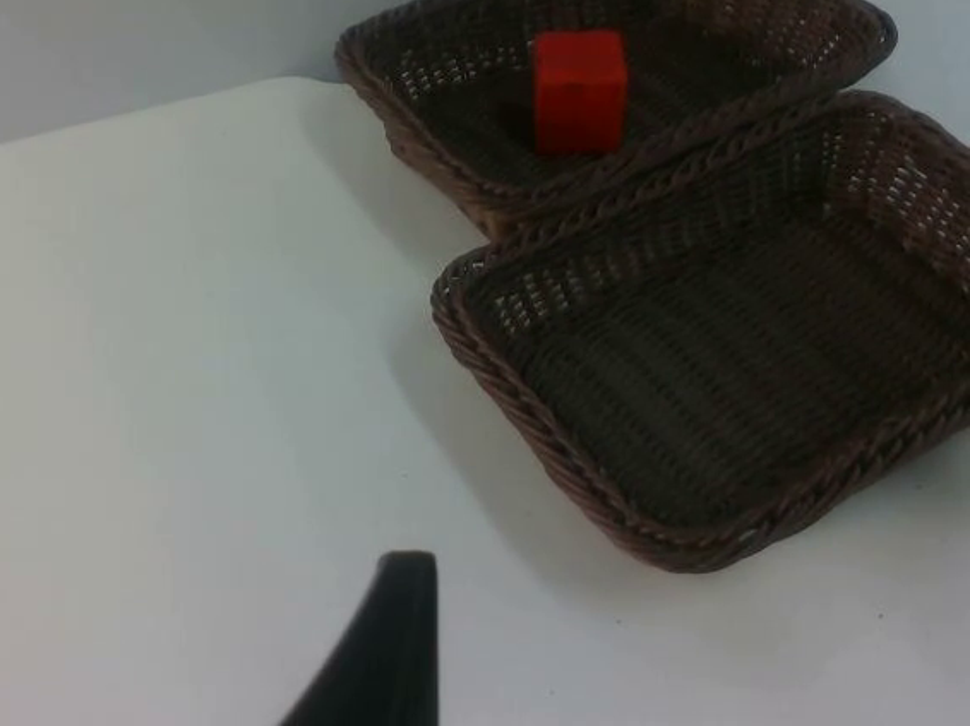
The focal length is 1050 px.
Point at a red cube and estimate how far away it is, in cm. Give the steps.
Position in the image: (580, 65)
Endpoints: (580, 31), (580, 151)
Apparent span = 151 − 31 = 120 px
Real span ≈ 6.8 cm
Distance = focal length × real span ÷ apparent span = 1050 × 6.8 ÷ 120 = 59.5 cm
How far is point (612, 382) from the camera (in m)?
0.520
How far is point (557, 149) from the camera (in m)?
0.619
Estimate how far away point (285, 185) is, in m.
0.642
